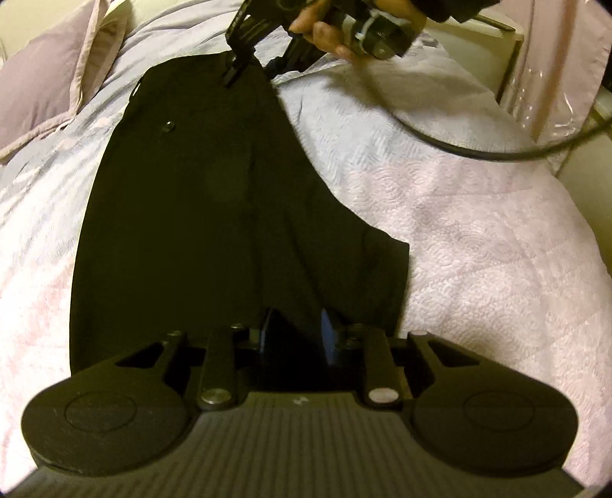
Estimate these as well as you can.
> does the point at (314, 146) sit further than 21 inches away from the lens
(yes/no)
No.
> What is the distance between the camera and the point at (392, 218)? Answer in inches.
7.2 inches.
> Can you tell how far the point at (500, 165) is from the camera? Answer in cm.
19.1 centimeters.
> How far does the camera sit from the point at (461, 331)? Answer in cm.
14.1 centimeters.
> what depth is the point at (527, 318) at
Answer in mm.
133 millimeters.
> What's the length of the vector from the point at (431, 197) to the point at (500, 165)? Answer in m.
0.084 meters.
